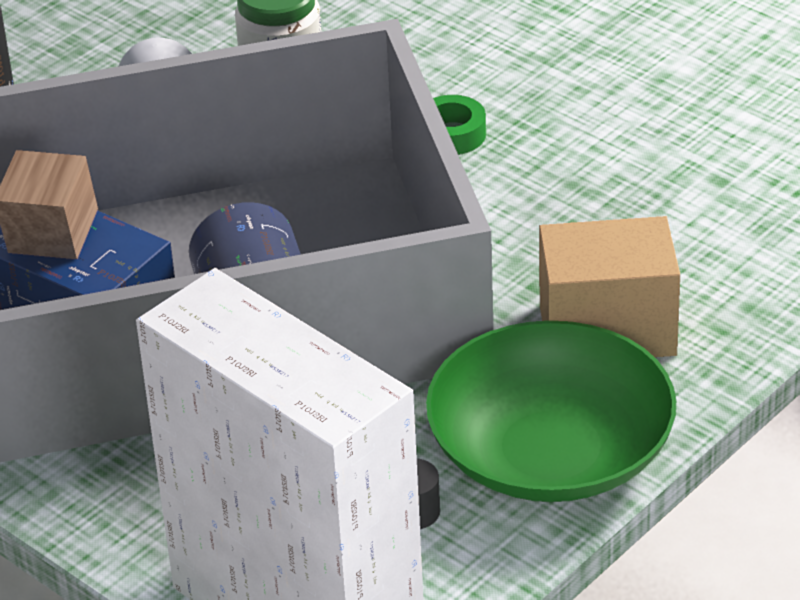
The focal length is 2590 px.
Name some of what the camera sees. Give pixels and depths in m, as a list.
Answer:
- bowl [551,410]: 1.748 m
- cube [46,204]: 1.755 m

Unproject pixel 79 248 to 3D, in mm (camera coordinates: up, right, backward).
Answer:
(36, -221, -1791)

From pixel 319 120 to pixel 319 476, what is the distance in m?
0.550

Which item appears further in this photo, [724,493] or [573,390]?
[724,493]

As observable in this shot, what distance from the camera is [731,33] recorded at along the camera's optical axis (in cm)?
208.6

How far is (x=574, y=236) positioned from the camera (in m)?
1.779

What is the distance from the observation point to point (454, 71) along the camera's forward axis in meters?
2.061

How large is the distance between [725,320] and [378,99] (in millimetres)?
317

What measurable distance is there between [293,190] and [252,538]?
18.58 inches

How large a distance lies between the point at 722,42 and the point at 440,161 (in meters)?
0.390

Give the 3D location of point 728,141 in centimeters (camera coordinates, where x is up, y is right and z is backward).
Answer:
(12.1, 25.0, -197.6)

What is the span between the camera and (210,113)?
190.6 cm

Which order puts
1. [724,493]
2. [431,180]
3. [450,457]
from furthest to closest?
[724,493] > [431,180] > [450,457]

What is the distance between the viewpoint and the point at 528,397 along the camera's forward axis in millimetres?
1757

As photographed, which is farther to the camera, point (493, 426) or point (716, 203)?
point (716, 203)

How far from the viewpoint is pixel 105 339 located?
1.692 meters

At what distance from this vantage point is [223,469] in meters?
1.513

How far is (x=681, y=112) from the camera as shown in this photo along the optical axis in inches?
79.01
